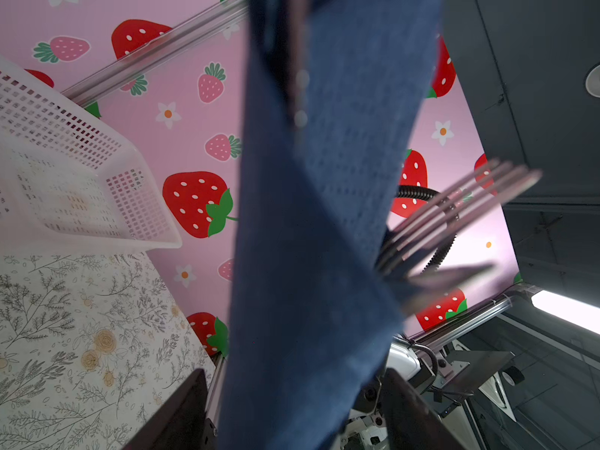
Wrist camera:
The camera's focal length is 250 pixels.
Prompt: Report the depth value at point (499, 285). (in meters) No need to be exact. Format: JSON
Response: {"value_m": 0.79}

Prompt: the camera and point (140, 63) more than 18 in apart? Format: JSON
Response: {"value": true}

